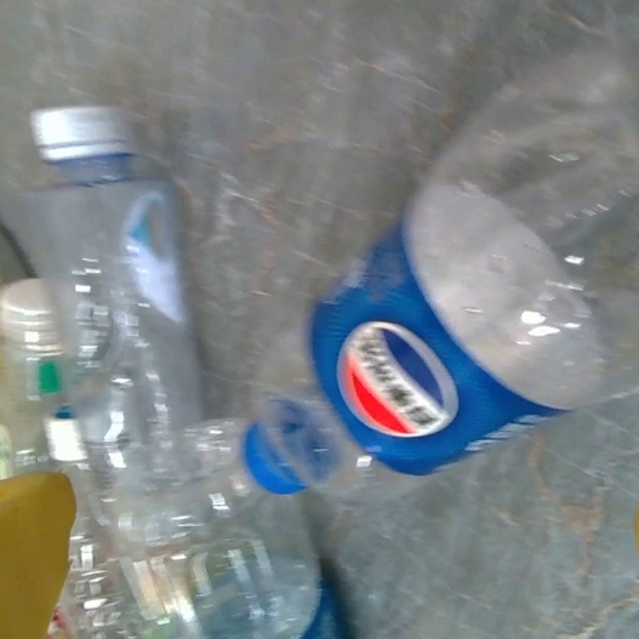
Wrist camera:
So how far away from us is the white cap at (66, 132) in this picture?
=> 195 mm.
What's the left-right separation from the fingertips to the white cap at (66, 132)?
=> Left 102 mm.
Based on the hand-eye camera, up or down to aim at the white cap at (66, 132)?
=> Up.
